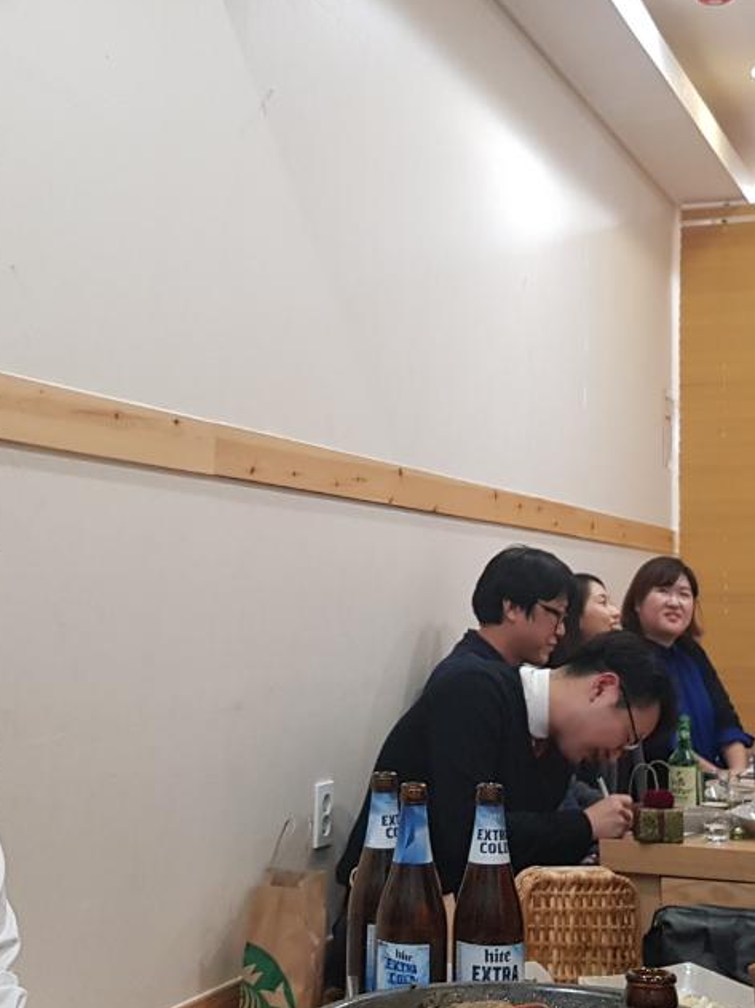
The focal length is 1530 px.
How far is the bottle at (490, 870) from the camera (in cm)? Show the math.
Edge pixels: (490, 783), (488, 982)
Real span ≈ 19.4 cm
Span in the image = √((490 − 488)² + (982 − 783)²) = 199 px
Depth = focal length × real span ÷ span in the image = 1530 × 19.4 ÷ 199 = 149.2 cm
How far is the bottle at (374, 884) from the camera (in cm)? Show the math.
Edge pixels: (386, 773), (349, 997)
Real span ≈ 23.1 cm
Span in the image = √((386 − 349)² + (997 − 773)²) = 227 px
Depth = focal length × real span ÷ span in the image = 1530 × 23.1 ÷ 227 = 155.7 cm
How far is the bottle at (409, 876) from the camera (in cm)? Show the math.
Edge pixels: (411, 784), (409, 988)
Real span ≈ 19.7 cm
Span in the image = √((411 − 409)² + (988 − 784)²) = 204 px
Depth = focal length × real span ÷ span in the image = 1530 × 19.7 ÷ 204 = 147.8 cm
